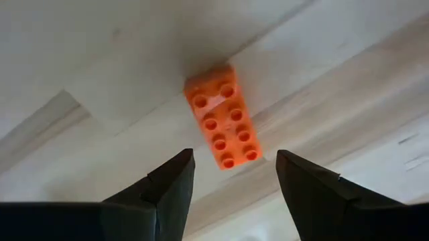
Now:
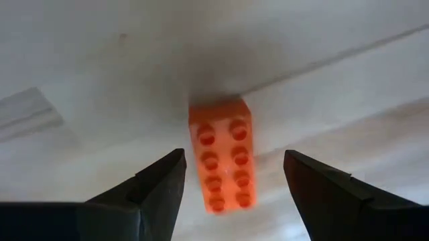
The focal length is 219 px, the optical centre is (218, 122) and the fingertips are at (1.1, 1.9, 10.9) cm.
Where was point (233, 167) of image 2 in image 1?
[232, 124]
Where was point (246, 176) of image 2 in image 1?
[245, 130]
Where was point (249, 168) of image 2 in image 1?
[246, 122]
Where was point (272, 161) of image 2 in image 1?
[272, 116]
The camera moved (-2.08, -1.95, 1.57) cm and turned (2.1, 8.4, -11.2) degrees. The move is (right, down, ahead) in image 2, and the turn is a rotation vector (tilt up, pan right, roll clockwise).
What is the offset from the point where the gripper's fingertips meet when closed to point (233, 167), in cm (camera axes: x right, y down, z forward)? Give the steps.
In image 1: (232, 124)
Lens distortion: small
With the camera's turn undone = (232, 124) rotated by (-2.1, -8.4, 11.2) degrees = (199, 132)
Shift in y = 132 - 167 = -35 px
Pixels from centre = 132 - 122 = 10 px
Depth = (focal length * move down - pixels from centre * move ahead) / shift = (219 * (-1.95) - 10 * 1.57) / (-35) = (-427.05 - 15.7) / (-35) = -442.75 / (-35) = 12.7 cm
Right of the camera = (x - centre x) * depth / focal length = (233 - 218) * 12.7 / 219 = 0.9 cm
Down from the camera = (y - centre y) * depth / focal length = (167 - 122) * 12.7 / 219 = 2.6 cm
From the fingertips = (right, down, depth) - fingertips = (0.9, 2.6, 12.7) - (1.1, 1.9, 10.9) = (-0.2, 0.7, 1.8) cm
Would closing now pinch that exact spot? maybe
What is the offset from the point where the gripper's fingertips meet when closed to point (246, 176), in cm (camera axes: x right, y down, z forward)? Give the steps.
In image 1: (245, 130)
Lens distortion: small
With the camera's turn undone = (245, 130) rotated by (-2.1, -8.4, 11.2) degrees = (210, 140)
Shift in x = 210 - 246 = -36 px
Pixels from centre = 210 - 218 = -8 px
Depth = (focal length * move right - pixels from centre * move ahead) / shift = (219 * (-2.08) - (-8) * 1.57) / (-36) = (-455.52 - (-12.56)) / (-36) = -442.96 / (-36) = 12.3 cm
Right of the camera = (x - centre x) * depth / focal length = (246 - 218) * 12.3 / 219 = 1.6 cm
Down from the camera = (y - centre y) * depth / focal length = (176 - 122) * 12.3 / 219 = 3.0 cm
From the fingertips = (right, down, depth) - fingertips = (1.6, 3.0, 12.3) - (1.1, 1.9, 10.9) = (0.5, 1.1, 1.4) cm
Would closing now pinch that exact spot? maybe
